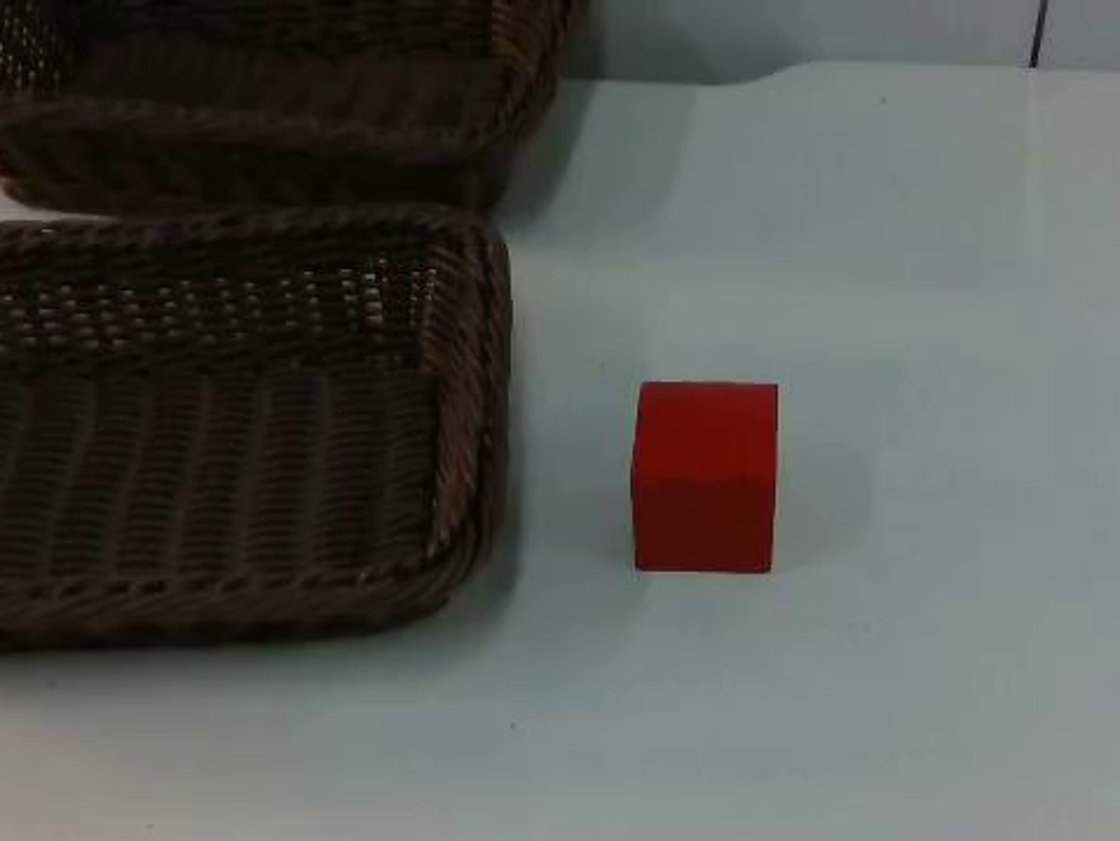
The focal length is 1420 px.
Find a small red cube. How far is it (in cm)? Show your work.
Position in the image: (708, 434)
Endpoints: (701, 569), (706, 384)
Size in pixels = sqrt((706 - 701)^2 + (569 - 384)^2) = 185 px
True size ≈ 6.5 cm
Depth = focal length * true size / size in pixels = 1420 * 6.5 / 185 = 49.9 cm
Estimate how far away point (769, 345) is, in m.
0.592
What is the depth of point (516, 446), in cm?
55.6
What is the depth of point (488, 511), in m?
0.451
